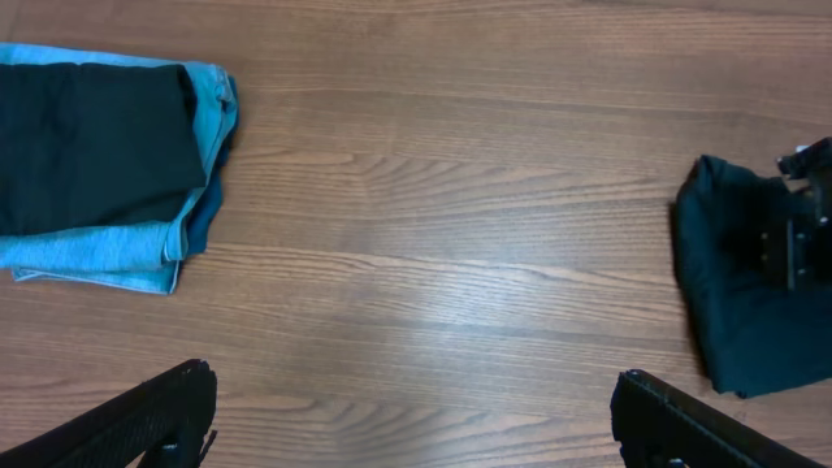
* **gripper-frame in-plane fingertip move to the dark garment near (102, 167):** 300 millimeters left / 45 millimeters down.
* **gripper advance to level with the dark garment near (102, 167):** 313 millimeters.
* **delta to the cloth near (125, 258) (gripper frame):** 294 millimeters left / 134 millimeters down / 297 millimeters forward.
